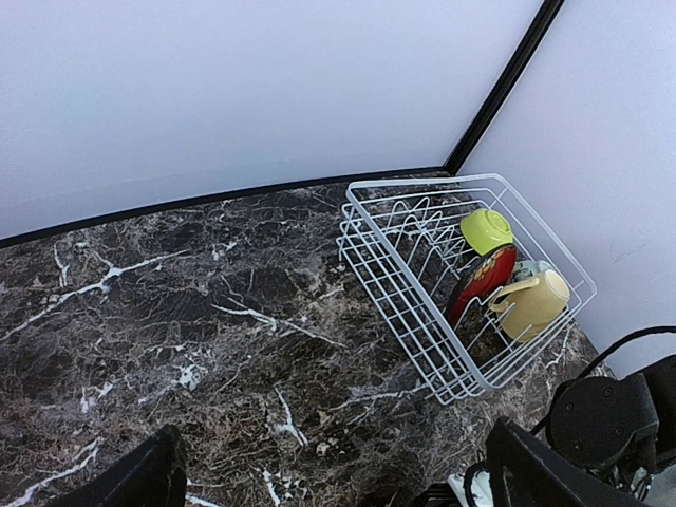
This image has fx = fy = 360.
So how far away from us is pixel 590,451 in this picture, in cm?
About 15.1 cm from the camera.
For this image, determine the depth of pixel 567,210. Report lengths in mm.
Pixel 567,210 sits about 683 mm away.
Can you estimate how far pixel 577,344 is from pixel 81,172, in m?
Somewhere around 0.893 m.
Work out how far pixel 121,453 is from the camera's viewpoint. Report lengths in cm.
It's 27.1 cm away.
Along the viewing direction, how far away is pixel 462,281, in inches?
Looks like 16.4 in.
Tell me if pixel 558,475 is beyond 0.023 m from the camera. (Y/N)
Y
